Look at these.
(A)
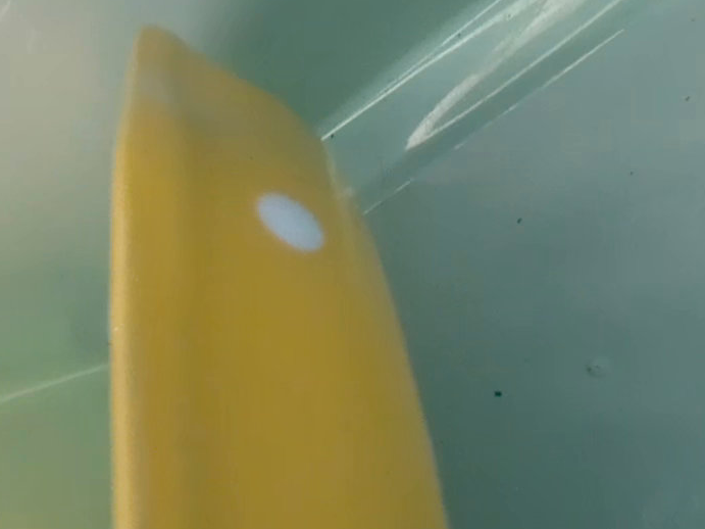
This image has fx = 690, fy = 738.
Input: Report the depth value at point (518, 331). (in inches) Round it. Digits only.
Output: 8
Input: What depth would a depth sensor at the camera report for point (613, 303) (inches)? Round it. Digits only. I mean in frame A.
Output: 7
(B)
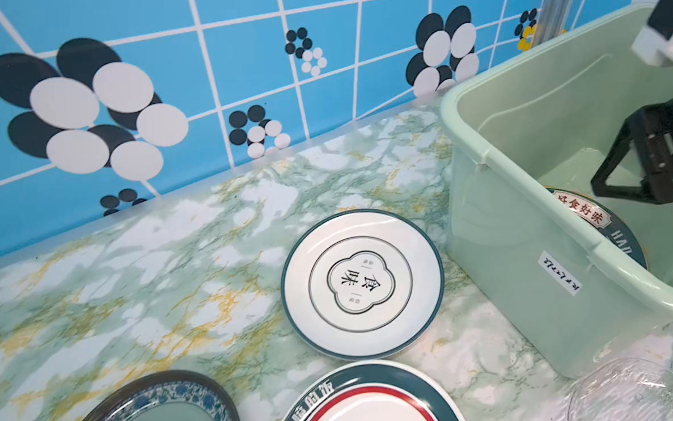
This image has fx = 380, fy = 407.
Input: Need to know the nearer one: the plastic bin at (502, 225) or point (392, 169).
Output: plastic bin at (502, 225)
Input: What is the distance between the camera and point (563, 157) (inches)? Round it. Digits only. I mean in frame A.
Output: 8
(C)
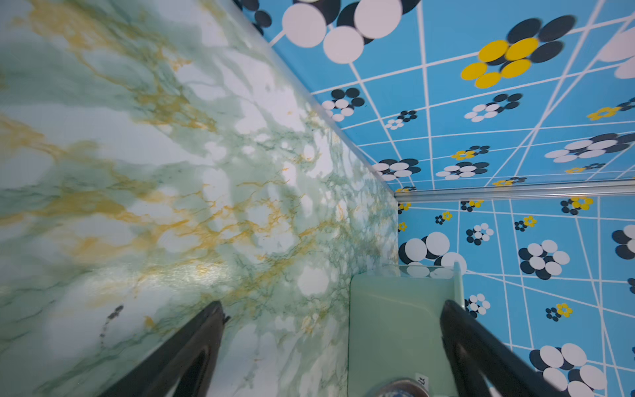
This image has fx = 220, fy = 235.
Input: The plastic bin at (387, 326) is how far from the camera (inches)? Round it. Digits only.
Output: 15
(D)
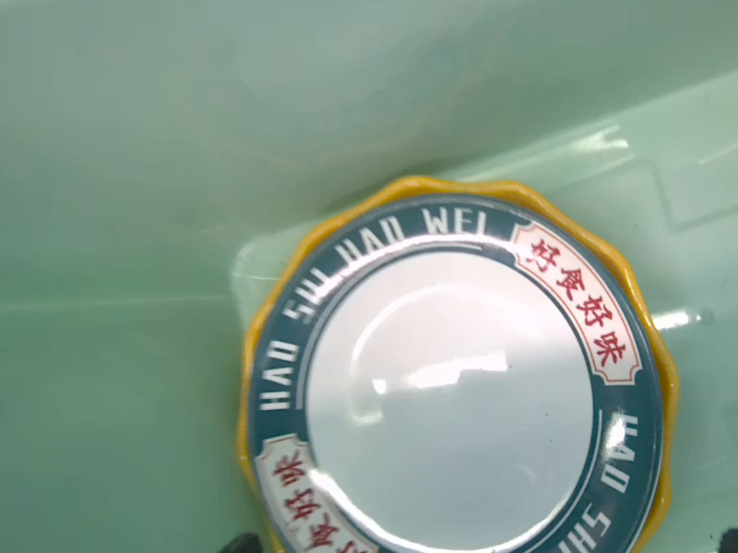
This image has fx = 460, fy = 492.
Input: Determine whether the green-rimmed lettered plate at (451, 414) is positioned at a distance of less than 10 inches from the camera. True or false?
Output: True
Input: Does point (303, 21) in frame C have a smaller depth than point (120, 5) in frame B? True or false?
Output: True
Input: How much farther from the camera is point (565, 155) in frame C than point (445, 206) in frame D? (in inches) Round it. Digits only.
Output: 14
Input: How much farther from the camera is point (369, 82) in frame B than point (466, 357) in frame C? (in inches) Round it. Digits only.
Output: 21
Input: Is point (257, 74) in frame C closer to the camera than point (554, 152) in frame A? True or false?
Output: False
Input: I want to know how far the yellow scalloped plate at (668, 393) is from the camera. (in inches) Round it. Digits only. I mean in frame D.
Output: 6
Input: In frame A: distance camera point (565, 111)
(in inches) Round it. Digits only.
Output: 8
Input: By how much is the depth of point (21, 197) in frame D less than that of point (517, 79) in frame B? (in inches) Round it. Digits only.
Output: 7
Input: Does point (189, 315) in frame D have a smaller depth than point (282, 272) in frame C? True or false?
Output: True
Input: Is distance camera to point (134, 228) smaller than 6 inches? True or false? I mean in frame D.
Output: False
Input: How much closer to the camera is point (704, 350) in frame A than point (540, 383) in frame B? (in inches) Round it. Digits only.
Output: 6
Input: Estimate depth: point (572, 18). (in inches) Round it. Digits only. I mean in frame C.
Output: 10
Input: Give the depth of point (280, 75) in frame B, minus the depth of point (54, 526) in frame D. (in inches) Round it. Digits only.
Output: 16
